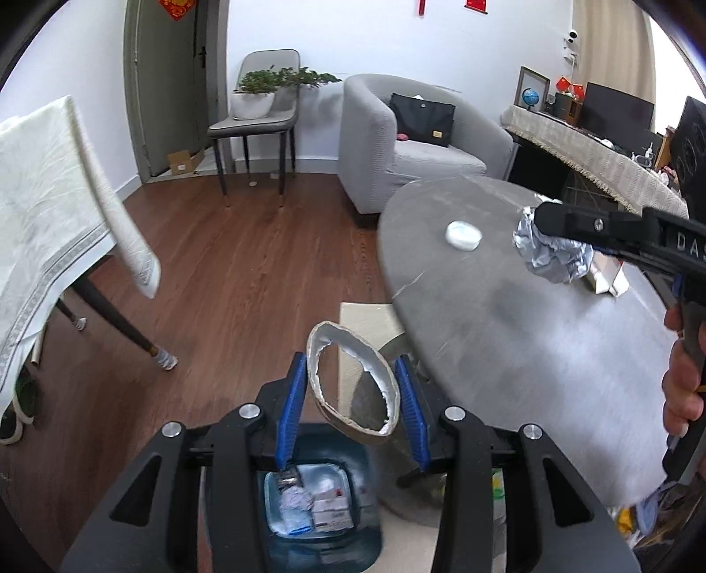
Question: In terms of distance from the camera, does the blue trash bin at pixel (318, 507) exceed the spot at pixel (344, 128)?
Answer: No.

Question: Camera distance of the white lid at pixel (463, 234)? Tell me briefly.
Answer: Close to 22.4 centimetres.

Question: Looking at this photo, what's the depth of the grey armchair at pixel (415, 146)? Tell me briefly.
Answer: Depth: 104.2 centimetres.

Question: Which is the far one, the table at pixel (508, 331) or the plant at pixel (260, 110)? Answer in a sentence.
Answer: The plant is the more distant one.

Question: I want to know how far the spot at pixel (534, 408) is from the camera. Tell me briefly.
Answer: Maybe 12.1 centimetres.

